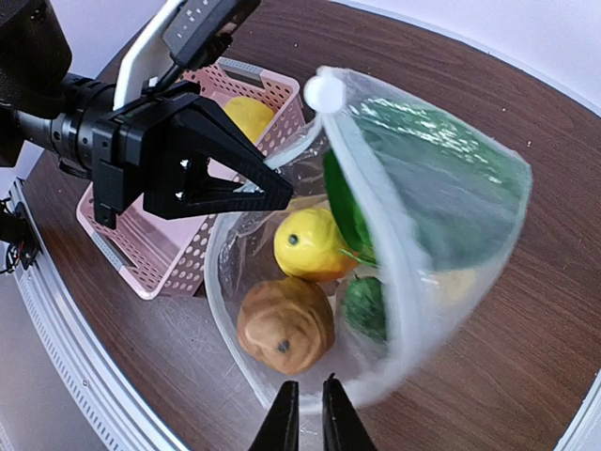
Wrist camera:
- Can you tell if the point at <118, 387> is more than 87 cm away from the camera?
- no
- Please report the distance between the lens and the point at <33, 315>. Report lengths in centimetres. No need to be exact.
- Close to 45 cm.
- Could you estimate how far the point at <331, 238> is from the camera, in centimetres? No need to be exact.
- Roughly 19 cm.
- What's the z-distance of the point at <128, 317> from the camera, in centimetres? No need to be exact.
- It's about 39 cm away.
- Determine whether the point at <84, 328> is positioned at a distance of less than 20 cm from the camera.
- no
